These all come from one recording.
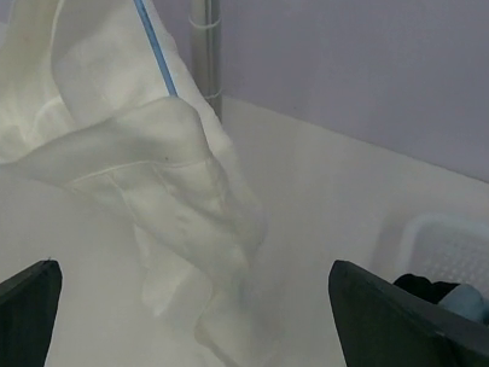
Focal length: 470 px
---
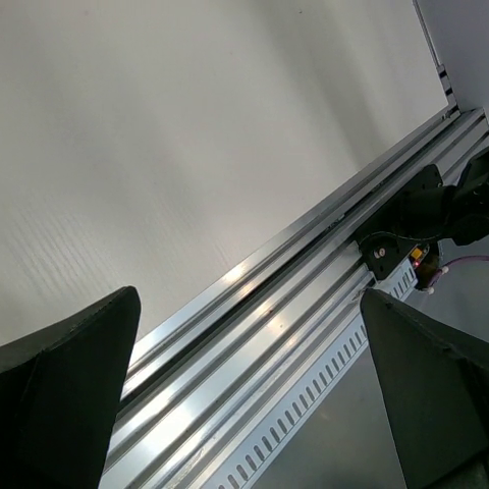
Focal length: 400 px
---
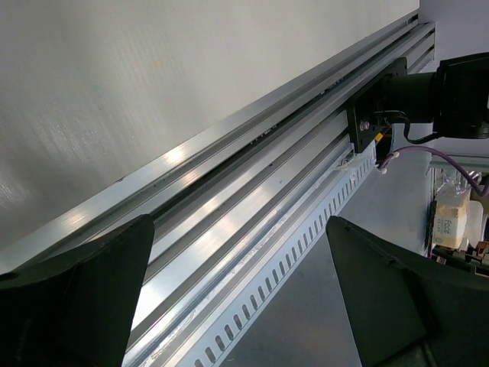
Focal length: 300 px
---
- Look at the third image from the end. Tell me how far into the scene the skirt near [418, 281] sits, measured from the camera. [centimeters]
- Approximately 43 cm
